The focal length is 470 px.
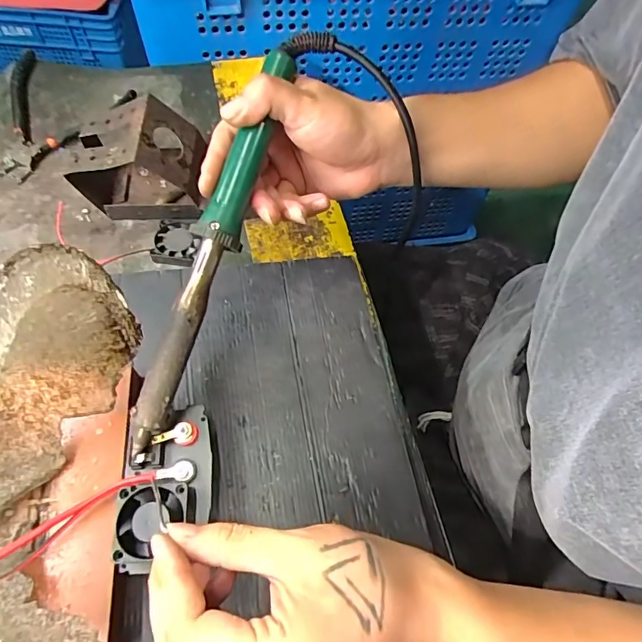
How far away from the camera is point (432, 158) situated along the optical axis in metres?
0.335

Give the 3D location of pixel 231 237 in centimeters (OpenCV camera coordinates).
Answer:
(-5.4, -5.0, 28.6)

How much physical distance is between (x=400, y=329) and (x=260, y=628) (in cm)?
43.2

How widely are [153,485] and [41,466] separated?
0.233 ft

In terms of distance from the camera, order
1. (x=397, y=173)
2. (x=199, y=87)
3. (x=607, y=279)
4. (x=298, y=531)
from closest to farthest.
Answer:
(x=298, y=531) < (x=607, y=279) < (x=397, y=173) < (x=199, y=87)

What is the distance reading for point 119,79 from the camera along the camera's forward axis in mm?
504

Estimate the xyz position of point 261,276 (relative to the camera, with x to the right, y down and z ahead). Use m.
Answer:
(-0.050, -0.037, 0.398)

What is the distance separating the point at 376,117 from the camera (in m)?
0.309

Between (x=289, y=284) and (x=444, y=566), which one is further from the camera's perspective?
(x=289, y=284)

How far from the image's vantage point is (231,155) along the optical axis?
0.967 ft

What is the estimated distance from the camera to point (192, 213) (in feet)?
1.370

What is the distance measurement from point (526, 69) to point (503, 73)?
31 millimetres

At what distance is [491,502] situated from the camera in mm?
394

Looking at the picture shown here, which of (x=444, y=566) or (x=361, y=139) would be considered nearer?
(x=444, y=566)

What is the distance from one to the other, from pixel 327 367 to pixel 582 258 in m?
0.186

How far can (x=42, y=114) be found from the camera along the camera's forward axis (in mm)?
461

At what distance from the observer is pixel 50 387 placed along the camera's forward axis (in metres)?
0.283

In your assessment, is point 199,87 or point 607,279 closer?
point 607,279

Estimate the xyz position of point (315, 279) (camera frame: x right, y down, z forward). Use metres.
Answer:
(-0.004, -0.035, 0.395)

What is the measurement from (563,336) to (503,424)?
12.3 centimetres

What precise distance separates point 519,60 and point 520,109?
369 mm

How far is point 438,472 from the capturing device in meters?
0.490

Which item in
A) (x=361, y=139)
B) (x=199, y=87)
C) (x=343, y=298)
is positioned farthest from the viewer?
(x=199, y=87)
